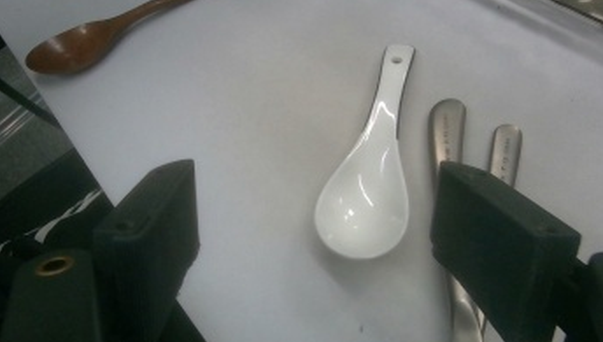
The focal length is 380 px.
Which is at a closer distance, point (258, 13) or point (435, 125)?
point (435, 125)

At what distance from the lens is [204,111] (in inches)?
9.39

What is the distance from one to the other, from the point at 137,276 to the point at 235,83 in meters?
0.19

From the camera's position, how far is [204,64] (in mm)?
254

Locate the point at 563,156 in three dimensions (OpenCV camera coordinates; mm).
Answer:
(127, -7, 192)

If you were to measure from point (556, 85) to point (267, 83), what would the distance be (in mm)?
160

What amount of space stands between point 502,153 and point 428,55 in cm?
7.2

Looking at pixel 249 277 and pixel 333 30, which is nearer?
pixel 249 277

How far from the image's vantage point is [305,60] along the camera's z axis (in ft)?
0.79

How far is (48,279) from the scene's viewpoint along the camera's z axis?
0.06 metres

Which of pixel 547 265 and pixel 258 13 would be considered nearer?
pixel 547 265

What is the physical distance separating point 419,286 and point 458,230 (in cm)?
10.0

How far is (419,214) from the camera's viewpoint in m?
0.19

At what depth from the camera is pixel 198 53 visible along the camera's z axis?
0.849 feet

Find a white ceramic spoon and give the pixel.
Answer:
(368, 185)

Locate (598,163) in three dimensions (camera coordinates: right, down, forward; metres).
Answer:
(0.141, -0.003, 0.188)

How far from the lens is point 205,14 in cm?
27.2

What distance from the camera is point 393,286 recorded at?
18.2 cm
